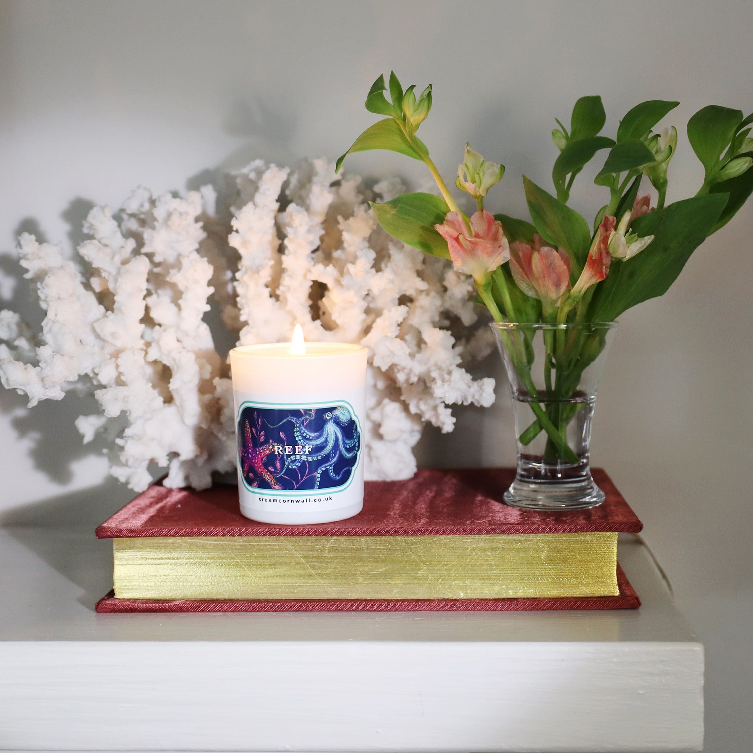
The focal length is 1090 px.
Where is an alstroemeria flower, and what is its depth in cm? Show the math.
Pixel: (596, 259)
Edges: (579, 299), (613, 217)
Size in pixels = √((613 - 579)² + (299 - 217)²) = 89 px
Physical size ≈ 4.8 cm
Distance = focal length × physical size / size in pixels = 1090 × 4.8 / 89 = 58.8 cm
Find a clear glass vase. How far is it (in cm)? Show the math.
Pixel: (553, 409)
Edges: (553, 323), (553, 509)
Size in pixels = 509 - 323 = 186 px
Physical size ≈ 10.7 cm
Distance = focal length × physical size / size in pixels = 1090 × 10.7 / 186 = 62.7 cm
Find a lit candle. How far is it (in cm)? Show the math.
Pixel: (300, 430)
Edges: (297, 324), (300, 522)
Size in pixels = √((300 - 297)² + (522 - 324)²) = 198 px
Physical size ≈ 10.9 cm
Distance = focal length × physical size / size in pixels = 1090 × 10.9 / 198 = 60.0 cm
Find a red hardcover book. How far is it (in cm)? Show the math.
Pixel: (378, 517)
Edges: (100, 536), (638, 528)
Size in pixels = √((638 - 100)² + (536 - 528)²) = 538 px
Physical size ≈ 29.9 cm
Distance = focal length × physical size / size in pixels = 1090 × 29.9 / 538 = 60.6 cm
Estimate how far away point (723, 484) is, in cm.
72.0
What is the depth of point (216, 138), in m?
0.723
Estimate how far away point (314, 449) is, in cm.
59.5
